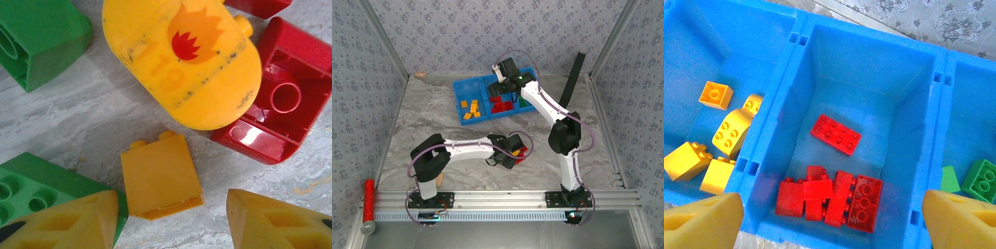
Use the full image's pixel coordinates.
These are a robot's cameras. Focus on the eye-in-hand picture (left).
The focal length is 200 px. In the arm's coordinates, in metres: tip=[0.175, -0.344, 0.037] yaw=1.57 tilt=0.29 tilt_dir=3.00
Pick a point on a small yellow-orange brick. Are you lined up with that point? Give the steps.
Small yellow-orange brick: pixel (161, 179)
Going straight down, the gripper lands at: (171, 201)
Error right in the picture ≈ -0.005 m
Error up in the picture ≈ 0.013 m
Picture right, in the arm's axes = (cos(yaw), sin(yaw)) = (cos(1.57), sin(1.57)) = (0.001, 1.000)
Picture up, in the arm's axes = (-sin(yaw), cos(yaw)) = (-1.000, 0.001)
Move = error right × picture right + error up × picture up = -0.005 × (0.001, 1.000) + 0.013 × (-1.000, 0.001) = (-0.013, -0.005) m
New position = tip + move = (0.175, -0.344) + (-0.013, -0.005) = (0.162, -0.349) m
Length of the move = √((-0.013)² + (-0.005)²) = 0.014 m
Lined up (within 0.02 m)? 0.014 < 0.02, so yes
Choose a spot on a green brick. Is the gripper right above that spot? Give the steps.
Green brick: pixel (36, 38)
Going straight down, the gripper lands at: (171, 201)
Error right in the picture ≈ -0.048 m
Error up in the picture ≈ 0.068 m
Picture right, in the arm's axes = (cos(yaw), sin(yaw)) = (cos(1.57), sin(1.57)) = (0.001, 1.000)
Picture up, in the arm's axes = (-sin(yaw), cos(yaw)) = (-1.000, 0.001)
Move = error right × picture right + error up × picture up = -0.048 × (0.001, 1.000) + 0.068 × (-1.000, 0.001) = (-0.068, -0.048) m
New position = tip + move = (0.175, -0.344) + (-0.068, -0.048) = (0.107, -0.392) m
Length of the move = √((-0.068)² + (-0.048)²) = 0.083 m
Lined up (within 0.02 m)? 0.083 ≥ 0.02, so no
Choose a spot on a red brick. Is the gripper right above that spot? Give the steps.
Red brick: pixel (280, 99)
Going straight down, the gripper lands at: (171, 201)
Error right in the picture ≈ 0.047 m
Error up in the picture ≈ 0.046 m
Picture right, in the arm's axes = (cos(yaw), sin(yaw)) = (cos(1.57), sin(1.57)) = (0.001, 1.000)
Picture up, in the arm's axes = (-sin(yaw), cos(yaw)) = (-1.000, 0.001)
Move = error right × picture right + error up × picture up = 0.047 × (0.001, 1.000) + 0.046 × (-1.000, 0.001) = (-0.046, 0.047) m
New position = tip + move = (0.175, -0.344) + (-0.046, 0.047) = (0.129, -0.297) m
Length of the move = √((-0.046)² + 0.047²) = 0.066 m
Lined up (within 0.02 m)? 0.066 ≥ 0.02, so no
